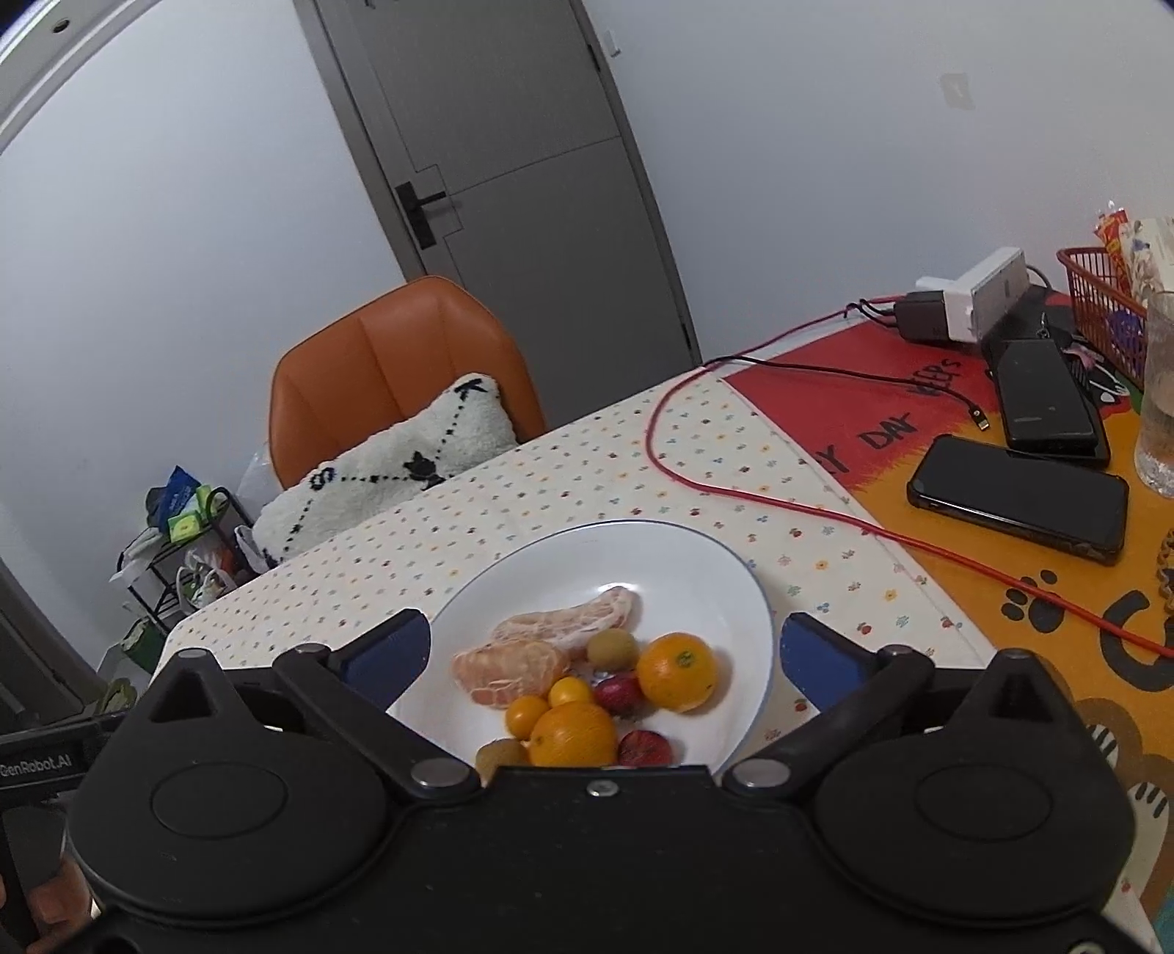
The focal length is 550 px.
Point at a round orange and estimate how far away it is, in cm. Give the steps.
Pixel: (679, 667)
Endpoints: (640, 686), (715, 658)
Span in pixels = sqrt((715 - 640)**2 + (686 - 658)**2) = 80 px
Physical span ~ 3.9 cm
Depth = focal length * physical span / span in pixels = 550 * 3.9 / 80 = 26.8 cm
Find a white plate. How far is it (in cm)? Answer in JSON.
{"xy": [695, 588], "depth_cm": 30.6}
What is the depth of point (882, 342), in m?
0.502
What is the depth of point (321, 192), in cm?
144.4
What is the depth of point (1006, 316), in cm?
44.2
